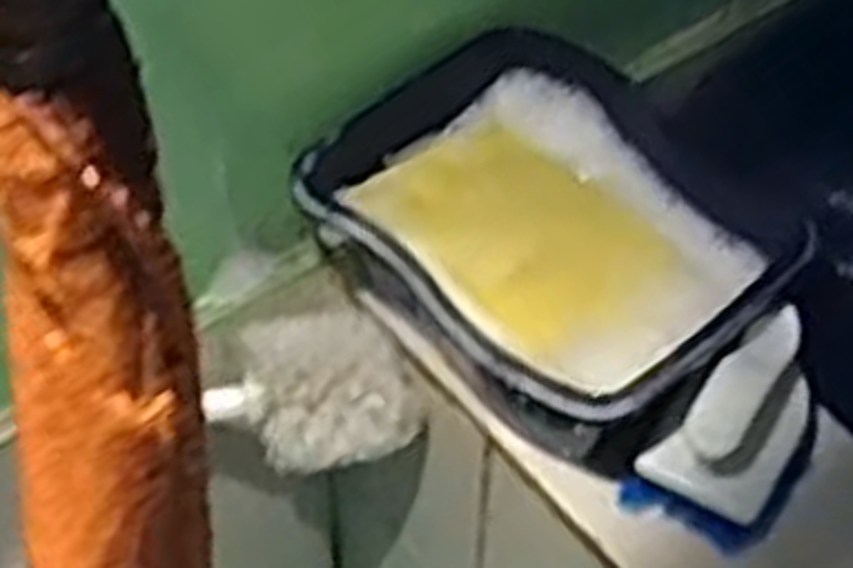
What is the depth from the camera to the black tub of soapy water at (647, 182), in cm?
75.7
